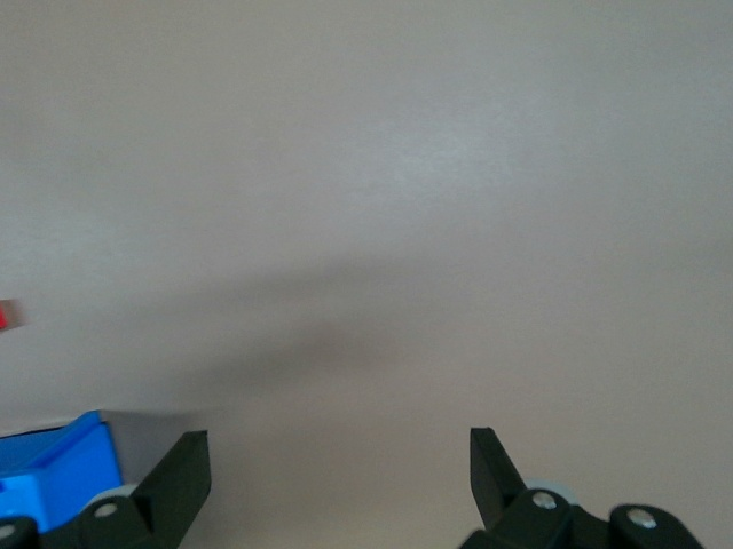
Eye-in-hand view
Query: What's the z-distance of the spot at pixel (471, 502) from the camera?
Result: About 59.5 centimetres.
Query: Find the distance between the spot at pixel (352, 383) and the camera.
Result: About 57.4 centimetres.
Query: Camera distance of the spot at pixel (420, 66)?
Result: About 51.5 centimetres.
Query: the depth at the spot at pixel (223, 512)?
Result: About 60.4 centimetres.
